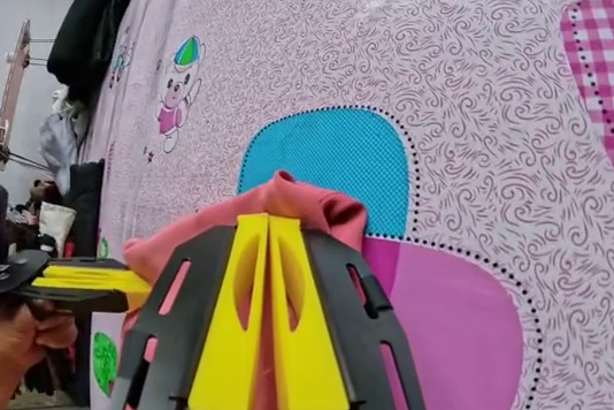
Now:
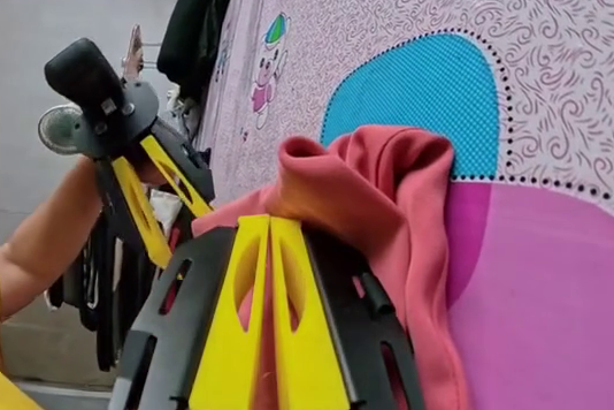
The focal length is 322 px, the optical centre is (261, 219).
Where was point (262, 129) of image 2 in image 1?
[171, 154]
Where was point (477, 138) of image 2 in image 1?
[390, 206]
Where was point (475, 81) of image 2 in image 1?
[391, 158]
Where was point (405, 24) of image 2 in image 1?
[330, 91]
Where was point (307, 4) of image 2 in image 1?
[226, 36]
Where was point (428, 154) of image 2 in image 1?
[348, 213]
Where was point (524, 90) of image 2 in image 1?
[431, 174]
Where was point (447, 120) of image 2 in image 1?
[365, 186]
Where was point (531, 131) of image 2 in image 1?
[433, 207]
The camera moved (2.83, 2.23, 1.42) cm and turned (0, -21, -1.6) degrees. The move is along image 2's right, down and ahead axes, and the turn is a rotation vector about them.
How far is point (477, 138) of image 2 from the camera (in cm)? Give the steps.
In image 1: (390, 206)
Lens distortion: too large to triangulate
Depth ~ 8.8 cm
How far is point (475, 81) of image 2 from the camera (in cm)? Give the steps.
In image 1: (391, 158)
Lens distortion: too large to triangulate
Depth ~ 8.8 cm
